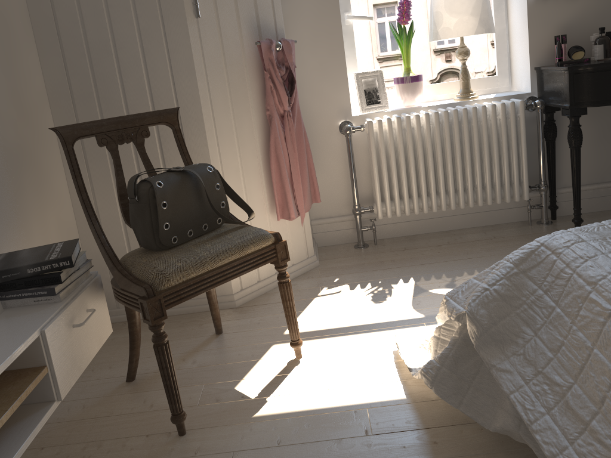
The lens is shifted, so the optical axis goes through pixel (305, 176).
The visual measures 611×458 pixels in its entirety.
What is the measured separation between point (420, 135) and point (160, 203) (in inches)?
59.5

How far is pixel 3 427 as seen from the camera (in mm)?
1216

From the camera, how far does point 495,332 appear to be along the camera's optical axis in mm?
1212

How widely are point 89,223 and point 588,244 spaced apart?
1397 millimetres

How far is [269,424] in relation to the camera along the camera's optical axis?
4.88 feet

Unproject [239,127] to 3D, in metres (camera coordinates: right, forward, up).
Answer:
(-0.28, 2.28, 0.21)

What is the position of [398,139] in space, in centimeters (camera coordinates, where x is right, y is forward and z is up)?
(47, 266, 19)

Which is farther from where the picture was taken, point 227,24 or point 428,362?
point 227,24

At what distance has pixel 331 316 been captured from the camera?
209 centimetres

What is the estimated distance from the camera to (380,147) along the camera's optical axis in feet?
8.74

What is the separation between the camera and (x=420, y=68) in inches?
118

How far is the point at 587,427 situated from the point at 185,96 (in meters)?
1.73

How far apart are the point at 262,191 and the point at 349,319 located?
2.30 feet

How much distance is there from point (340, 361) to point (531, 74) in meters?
1.86

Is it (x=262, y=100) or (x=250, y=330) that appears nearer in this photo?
(x=250, y=330)

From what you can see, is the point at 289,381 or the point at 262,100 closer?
the point at 289,381

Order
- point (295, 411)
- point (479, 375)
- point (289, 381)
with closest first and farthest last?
point (479, 375) → point (295, 411) → point (289, 381)

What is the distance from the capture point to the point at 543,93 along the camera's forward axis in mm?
2698

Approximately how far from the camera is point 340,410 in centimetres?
151

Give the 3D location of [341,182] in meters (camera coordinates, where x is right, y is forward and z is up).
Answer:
(0.20, 2.86, -0.03)

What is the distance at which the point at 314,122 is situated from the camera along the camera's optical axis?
9.18 ft

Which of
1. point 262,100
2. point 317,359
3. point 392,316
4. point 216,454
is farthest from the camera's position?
point 262,100

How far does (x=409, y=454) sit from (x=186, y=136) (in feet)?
4.65
